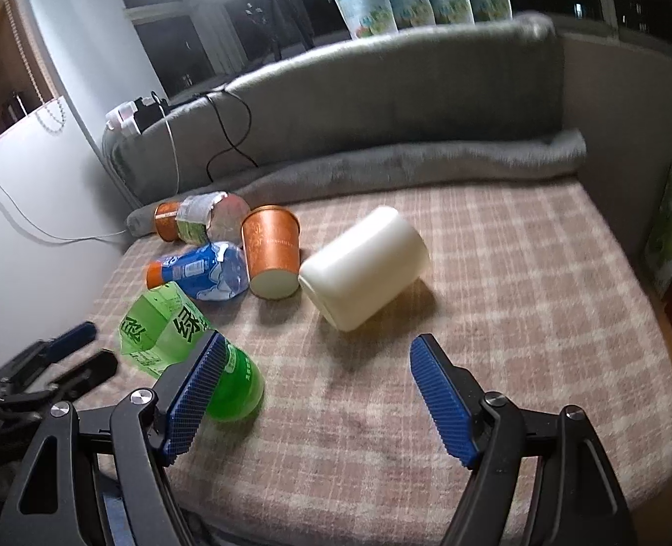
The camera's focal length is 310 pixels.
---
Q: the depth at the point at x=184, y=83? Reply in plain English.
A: The point at x=184, y=83 sits 84 cm from the camera.
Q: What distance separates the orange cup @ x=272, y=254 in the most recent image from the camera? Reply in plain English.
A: From the lens, the orange cup @ x=272, y=254 in the most recent image is about 29 cm away.
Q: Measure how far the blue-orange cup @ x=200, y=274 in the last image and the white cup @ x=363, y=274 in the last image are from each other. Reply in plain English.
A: The blue-orange cup @ x=200, y=274 in the last image and the white cup @ x=363, y=274 in the last image sit about 18 cm from each other.
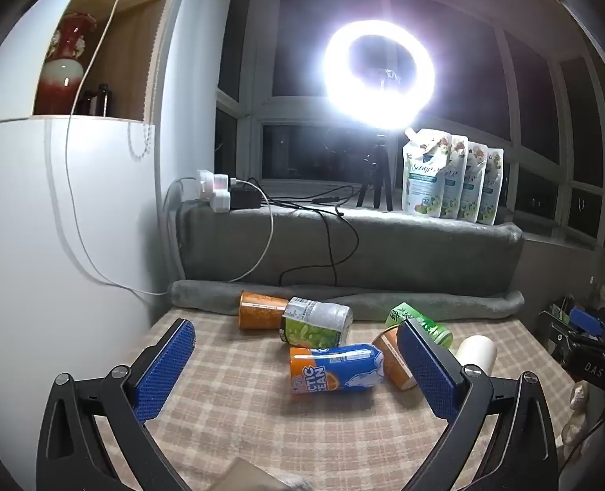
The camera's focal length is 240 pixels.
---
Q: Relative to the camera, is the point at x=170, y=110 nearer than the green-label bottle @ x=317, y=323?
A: No.
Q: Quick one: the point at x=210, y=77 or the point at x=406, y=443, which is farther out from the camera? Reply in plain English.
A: Of the point at x=406, y=443 and the point at x=210, y=77, the one farther from the camera is the point at x=210, y=77.
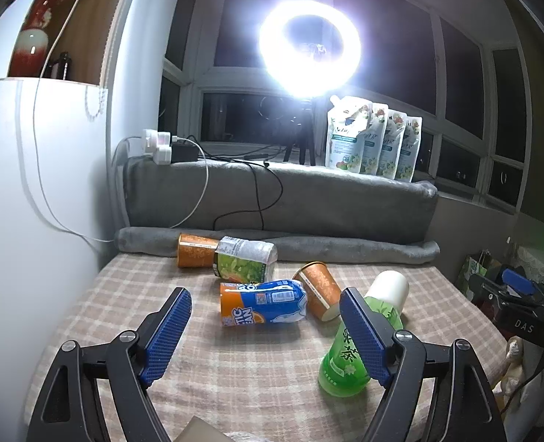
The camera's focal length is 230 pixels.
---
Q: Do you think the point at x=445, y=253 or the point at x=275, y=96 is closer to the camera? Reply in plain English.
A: Measured from the camera, the closer of the point at x=445, y=253 and the point at x=275, y=96 is the point at x=445, y=253.
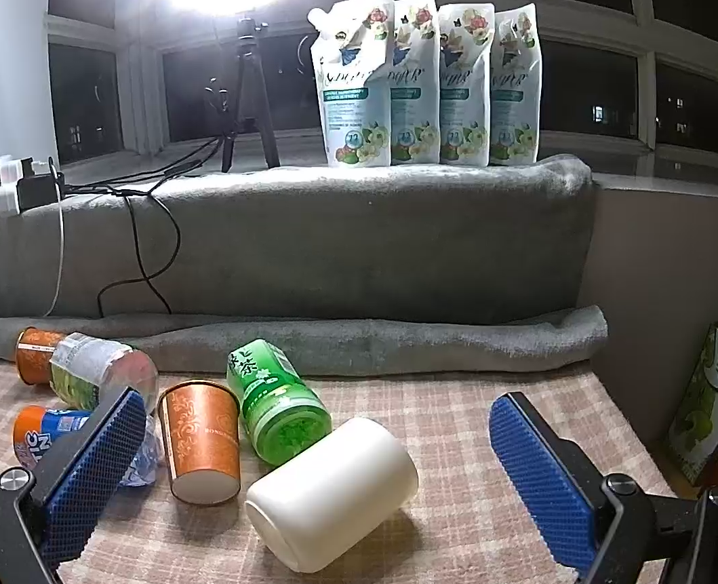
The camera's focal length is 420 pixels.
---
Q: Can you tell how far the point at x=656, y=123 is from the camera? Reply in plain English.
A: The camera's distance to the point at x=656, y=123 comes out to 103 cm.
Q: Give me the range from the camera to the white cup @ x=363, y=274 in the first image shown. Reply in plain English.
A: The distance from the camera to the white cup @ x=363, y=274 in the first image shown is 23 cm.
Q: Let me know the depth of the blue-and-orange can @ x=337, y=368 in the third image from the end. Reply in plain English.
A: The camera is separated from the blue-and-orange can @ x=337, y=368 in the third image from the end by 27 cm.
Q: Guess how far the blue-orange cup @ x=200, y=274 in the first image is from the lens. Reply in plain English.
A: The blue-orange cup @ x=200, y=274 in the first image sits 30 cm from the camera.
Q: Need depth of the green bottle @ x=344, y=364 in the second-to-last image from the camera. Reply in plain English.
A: The green bottle @ x=344, y=364 in the second-to-last image is at a depth of 19 cm.
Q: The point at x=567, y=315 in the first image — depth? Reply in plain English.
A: Judging by eye, the point at x=567, y=315 in the first image is 20 cm from the camera.
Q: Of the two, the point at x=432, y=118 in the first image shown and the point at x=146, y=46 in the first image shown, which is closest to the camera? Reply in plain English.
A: The nearer to the camera, of the point at x=432, y=118 in the first image shown and the point at x=146, y=46 in the first image shown, is the point at x=432, y=118 in the first image shown.
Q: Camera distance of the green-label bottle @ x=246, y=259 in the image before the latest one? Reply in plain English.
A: The image puts the green-label bottle @ x=246, y=259 in the image before the latest one at a depth of 36 cm.
